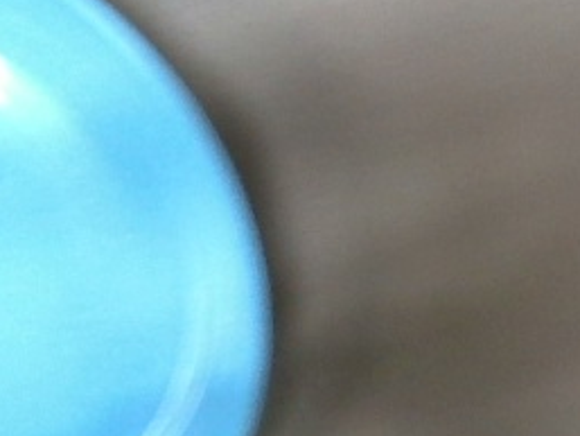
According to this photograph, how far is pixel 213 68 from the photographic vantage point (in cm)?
22.5

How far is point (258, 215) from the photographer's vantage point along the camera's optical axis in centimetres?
23.4

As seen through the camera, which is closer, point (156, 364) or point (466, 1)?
point (466, 1)

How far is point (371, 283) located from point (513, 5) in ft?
0.268

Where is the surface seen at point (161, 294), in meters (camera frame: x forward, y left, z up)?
(0.232, 0.032, -0.020)

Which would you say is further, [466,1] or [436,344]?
[436,344]

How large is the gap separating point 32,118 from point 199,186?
0.046 meters

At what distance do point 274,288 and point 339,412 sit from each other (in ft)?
0.136

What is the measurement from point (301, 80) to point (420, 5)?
35 millimetres

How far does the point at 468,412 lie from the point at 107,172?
118 millimetres

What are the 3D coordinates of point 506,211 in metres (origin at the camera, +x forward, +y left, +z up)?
(0.229, -0.058, 0.002)

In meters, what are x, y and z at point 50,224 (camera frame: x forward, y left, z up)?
(0.232, 0.059, -0.002)

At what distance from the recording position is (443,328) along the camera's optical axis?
239mm

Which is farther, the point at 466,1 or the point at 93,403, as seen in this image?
the point at 93,403

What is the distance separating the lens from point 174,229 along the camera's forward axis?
224mm

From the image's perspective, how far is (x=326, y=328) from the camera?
0.242 m

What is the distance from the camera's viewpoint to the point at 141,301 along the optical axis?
0.234 metres

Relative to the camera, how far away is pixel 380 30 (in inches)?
8.65

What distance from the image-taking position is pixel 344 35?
0.724 feet

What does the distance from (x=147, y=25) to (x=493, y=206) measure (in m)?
0.099

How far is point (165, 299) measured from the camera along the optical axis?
0.232m
